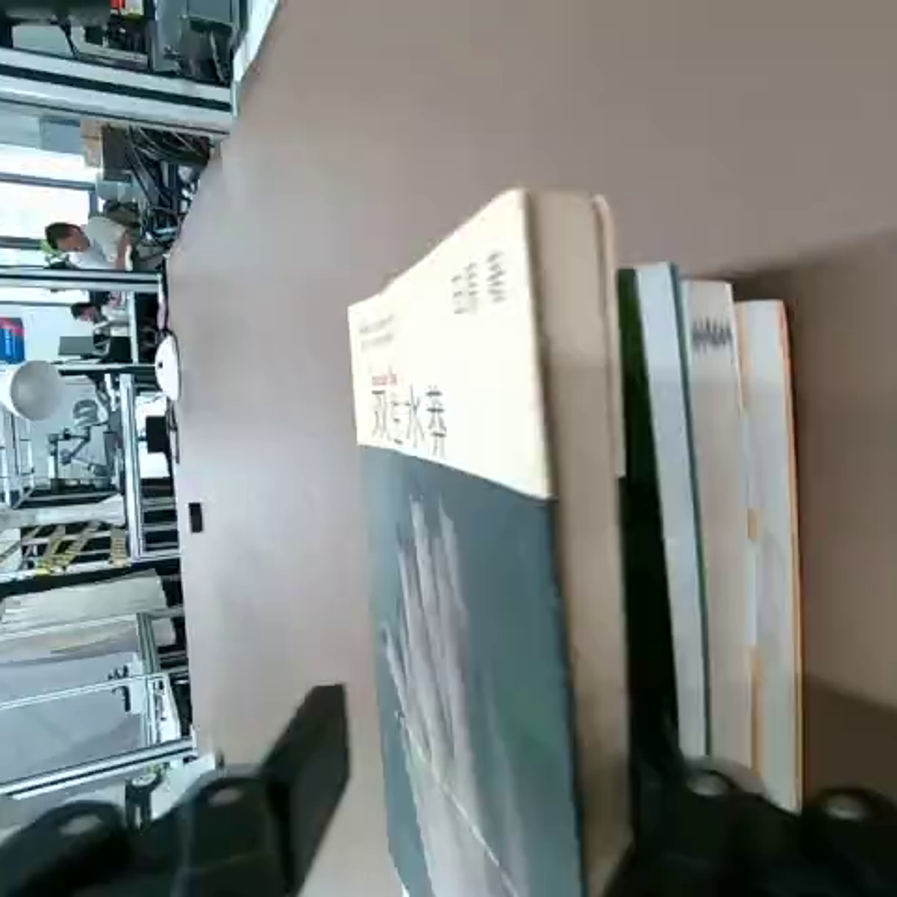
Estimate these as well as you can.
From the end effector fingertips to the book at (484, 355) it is 75 mm.
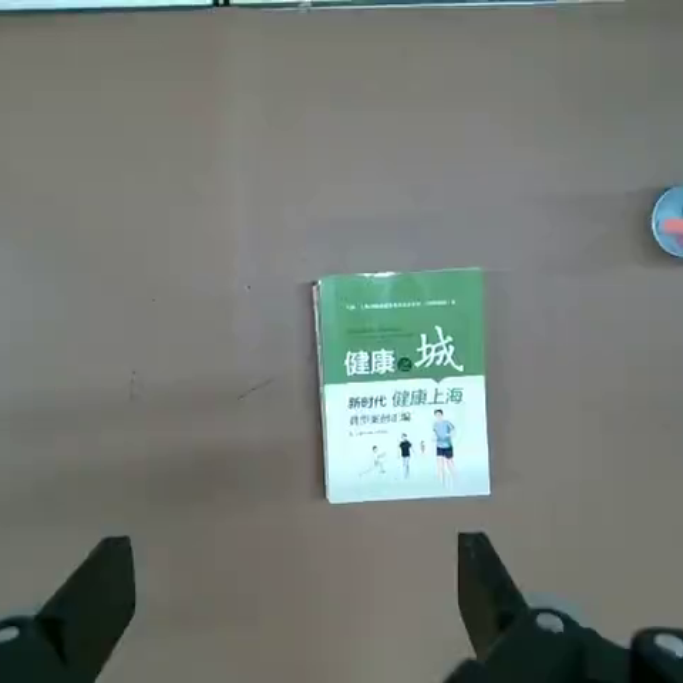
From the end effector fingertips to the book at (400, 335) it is 431 mm.
